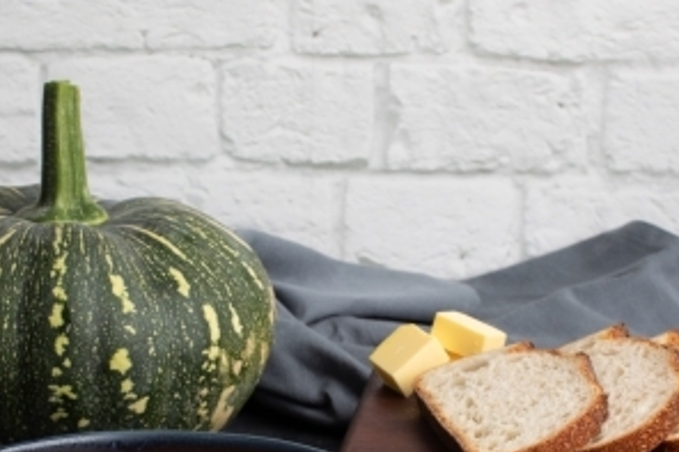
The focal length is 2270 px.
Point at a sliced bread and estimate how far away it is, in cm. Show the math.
Position in the image: (512, 409)
Edges: (423, 414), (606, 404)
Size in pixels = √((606 - 423)² + (414 - 404)²) = 183 px
Physical size ≈ 8.7 cm
Depth = focal length × physical size / size in pixels = 2270 × 8.7 / 183 = 107.9 cm
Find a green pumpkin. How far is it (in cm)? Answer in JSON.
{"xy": [95, 304], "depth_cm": 107.9}
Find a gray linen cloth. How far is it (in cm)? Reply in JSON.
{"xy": [503, 301], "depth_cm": 144.5}
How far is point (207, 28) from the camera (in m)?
1.452
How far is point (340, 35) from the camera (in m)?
1.456
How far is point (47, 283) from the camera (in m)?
1.078
